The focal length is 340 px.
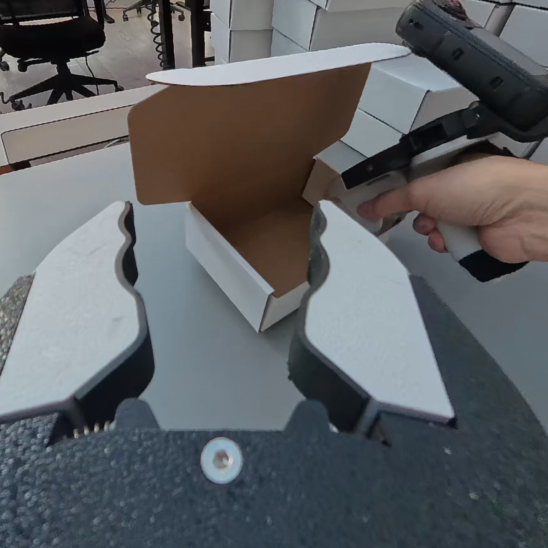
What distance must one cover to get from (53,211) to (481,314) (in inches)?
16.46

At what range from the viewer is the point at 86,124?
442 millimetres

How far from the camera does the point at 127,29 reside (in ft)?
9.510

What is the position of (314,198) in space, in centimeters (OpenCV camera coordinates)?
(4.0, -8.5, 35.7)

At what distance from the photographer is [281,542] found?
0.155 ft

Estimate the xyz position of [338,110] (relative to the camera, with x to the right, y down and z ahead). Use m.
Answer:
(0.051, -0.139, 0.273)

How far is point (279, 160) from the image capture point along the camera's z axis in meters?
0.281

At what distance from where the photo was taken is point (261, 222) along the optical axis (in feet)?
1.116

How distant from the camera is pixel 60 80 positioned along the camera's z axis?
1599 mm

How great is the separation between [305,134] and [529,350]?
242 millimetres

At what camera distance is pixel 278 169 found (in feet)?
0.959

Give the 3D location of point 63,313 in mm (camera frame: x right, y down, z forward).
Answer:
(-48, 8, 72)

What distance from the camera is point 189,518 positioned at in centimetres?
4.7

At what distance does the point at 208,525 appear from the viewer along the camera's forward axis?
0.047 meters

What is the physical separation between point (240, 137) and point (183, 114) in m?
0.055
